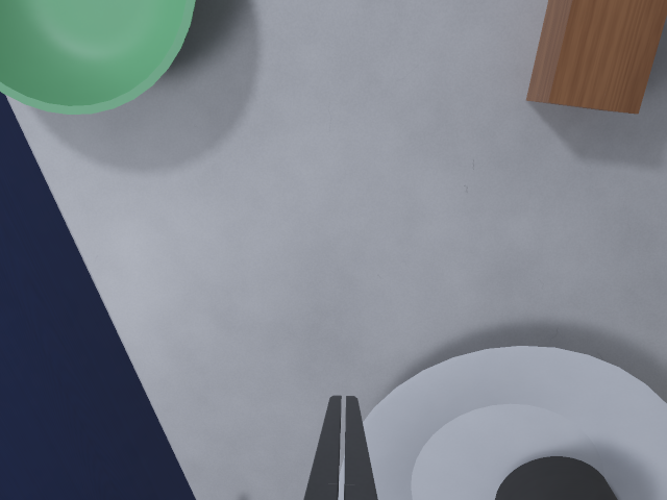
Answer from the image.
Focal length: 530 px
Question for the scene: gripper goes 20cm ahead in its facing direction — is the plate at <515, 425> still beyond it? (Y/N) N
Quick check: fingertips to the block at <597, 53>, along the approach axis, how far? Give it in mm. Around 80mm
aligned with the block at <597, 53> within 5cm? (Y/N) N
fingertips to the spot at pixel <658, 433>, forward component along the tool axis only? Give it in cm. Around 8.6cm
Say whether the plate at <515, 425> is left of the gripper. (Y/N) N
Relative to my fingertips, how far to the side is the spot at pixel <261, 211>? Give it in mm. Left by 37mm
